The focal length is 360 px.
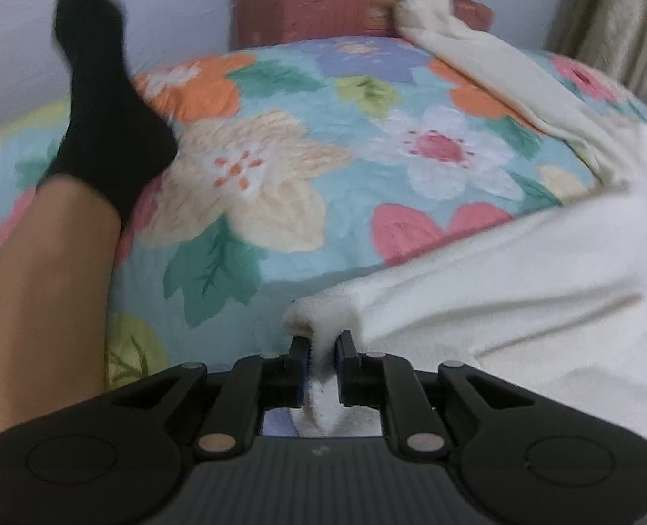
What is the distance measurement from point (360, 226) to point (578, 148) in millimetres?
304

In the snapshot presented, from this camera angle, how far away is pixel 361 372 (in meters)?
0.10

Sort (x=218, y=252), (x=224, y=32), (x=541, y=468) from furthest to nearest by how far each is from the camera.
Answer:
(x=224, y=32)
(x=218, y=252)
(x=541, y=468)

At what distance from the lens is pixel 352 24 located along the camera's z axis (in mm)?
416

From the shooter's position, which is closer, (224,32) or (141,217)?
(141,217)

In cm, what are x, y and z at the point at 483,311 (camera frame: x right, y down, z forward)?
(8.3, 2.5, 17.0)

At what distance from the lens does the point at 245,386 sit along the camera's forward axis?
8.2 cm

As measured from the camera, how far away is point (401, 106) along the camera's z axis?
321 mm

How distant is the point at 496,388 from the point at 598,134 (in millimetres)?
401

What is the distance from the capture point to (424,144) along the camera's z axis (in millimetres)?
286

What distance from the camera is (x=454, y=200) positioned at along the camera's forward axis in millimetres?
244

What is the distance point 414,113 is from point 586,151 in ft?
0.69

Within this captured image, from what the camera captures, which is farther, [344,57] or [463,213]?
[344,57]

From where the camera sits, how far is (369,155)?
0.884 ft

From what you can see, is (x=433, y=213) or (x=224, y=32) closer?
(x=433, y=213)

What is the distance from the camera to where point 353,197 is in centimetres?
24.1

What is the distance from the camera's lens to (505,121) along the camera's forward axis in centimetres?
33.2

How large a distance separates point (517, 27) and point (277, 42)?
926 millimetres

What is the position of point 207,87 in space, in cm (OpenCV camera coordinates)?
(-11.8, -18.1, 31.9)

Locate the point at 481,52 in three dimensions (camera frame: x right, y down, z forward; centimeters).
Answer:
(21.8, -29.1, 39.0)

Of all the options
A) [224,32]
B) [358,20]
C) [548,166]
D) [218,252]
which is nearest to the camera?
[218,252]

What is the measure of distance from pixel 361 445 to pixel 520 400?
4.3cm

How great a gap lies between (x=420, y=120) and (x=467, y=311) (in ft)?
0.70
